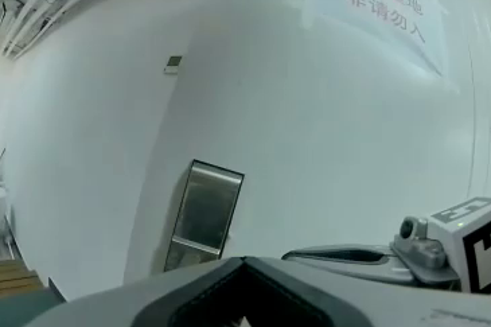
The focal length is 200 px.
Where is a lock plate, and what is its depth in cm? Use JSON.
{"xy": [205, 213], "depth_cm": 25.9}
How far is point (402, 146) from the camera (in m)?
0.266
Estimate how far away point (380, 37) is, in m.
0.271
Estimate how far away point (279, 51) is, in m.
0.271
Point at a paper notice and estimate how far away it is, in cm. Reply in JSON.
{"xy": [374, 8], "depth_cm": 27.3}
